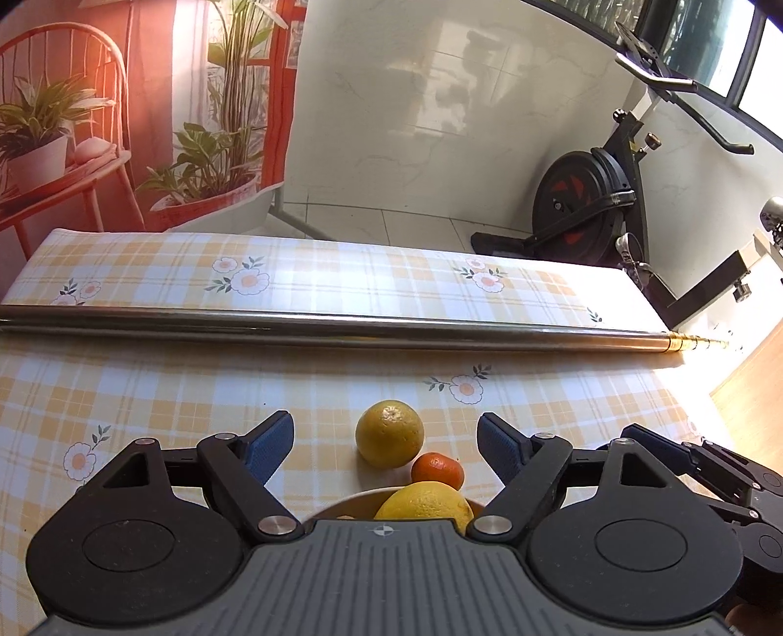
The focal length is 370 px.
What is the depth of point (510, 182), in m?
1.390
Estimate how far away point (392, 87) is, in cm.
105.3
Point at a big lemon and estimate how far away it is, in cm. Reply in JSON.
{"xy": [390, 431], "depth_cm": 22.4}
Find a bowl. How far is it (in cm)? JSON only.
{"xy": [360, 506], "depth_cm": 20.1}
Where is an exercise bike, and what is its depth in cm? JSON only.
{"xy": [588, 204], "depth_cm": 103.5}
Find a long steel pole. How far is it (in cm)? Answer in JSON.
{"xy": [270, 328], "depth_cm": 28.2}
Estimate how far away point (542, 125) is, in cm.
119.1
